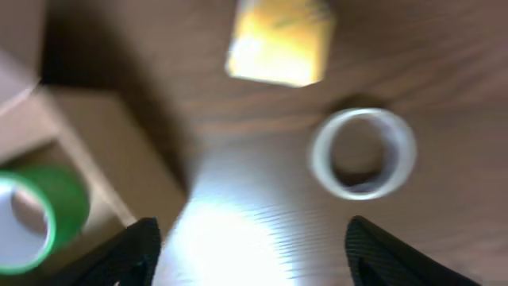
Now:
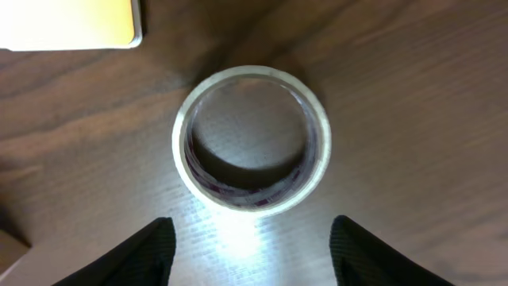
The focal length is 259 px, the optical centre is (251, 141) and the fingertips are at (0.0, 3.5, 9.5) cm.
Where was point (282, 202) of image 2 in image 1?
[369, 193]
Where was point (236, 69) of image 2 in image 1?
[361, 110]
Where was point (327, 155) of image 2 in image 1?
[410, 169]
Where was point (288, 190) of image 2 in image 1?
[372, 187]
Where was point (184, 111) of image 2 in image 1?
[329, 132]
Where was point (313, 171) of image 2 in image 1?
[390, 178]
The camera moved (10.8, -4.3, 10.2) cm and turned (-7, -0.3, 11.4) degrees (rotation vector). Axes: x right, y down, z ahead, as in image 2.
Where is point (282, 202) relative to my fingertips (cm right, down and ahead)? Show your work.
In image 1: (369, 193)
Lens distortion: small
Without the rotation = (369, 193) rotated by (7, 0.3, -11.4) degrees = (374, 137)
Parallax in x = 374 - 282 = 92 px
Pixels from centre = 374 - 251 = 123 px
Depth = (focal length · move right - pixels from centre · move ahead) / parallax = (259 · 10.8 - 123 · 10.2) / 92 = (2797.2 - 1254.6) / 92 = 1542.6 / 92 = 16.8 cm
Right of the camera = (x - centre x) · depth / focal length = (282 - 251) · 16.8 / 259 = 2.0 cm
Down from the camera = (y - centre y) · depth / focal length = (202 - 141) · 16.8 / 259 = 4.0 cm
From the fingertips = (right, down, depth) - fingertips = (2.0, 4.0, 16.8) - (0.0, 3.5, 9.5) = (2.0, 0.5, 7.3) cm
Would closing now pinch that exact spot? no
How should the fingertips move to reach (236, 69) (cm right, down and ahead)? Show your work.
In image 1: (361, 110)
Lens distortion: small
Without the rotation = (361, 110) rotated by (7, 0.3, -11.4) degrees = (354, 55)
Parallax in x = 354 - 236 = 118 px
Pixels from centre = 354 - 251 = 103 px
Depth = (focal length · move right - pixels from centre · move ahead) / parallax = (259 · 10.8 - 103 · 10.2) / 118 = (2797.2 - 1050.6) / 118 = 1746.6 / 118 = 14.8 cm
Right of the camera = (x - centre x) · depth / focal length = (236 - 251) · 14.8 / 259 = -0.9 cm
Down from the camera = (y - centre y) · depth / focal length = (69 - 141) · 14.8 / 259 = -4.1 cm
From the fingertips = (right, down, depth) - fingertips = (-0.9, -4.1, 14.8) - (0.0, 3.5, 9.5) = (-0.9, -7.6, 5.3) cm
Would closing now pinch that exact spot? no
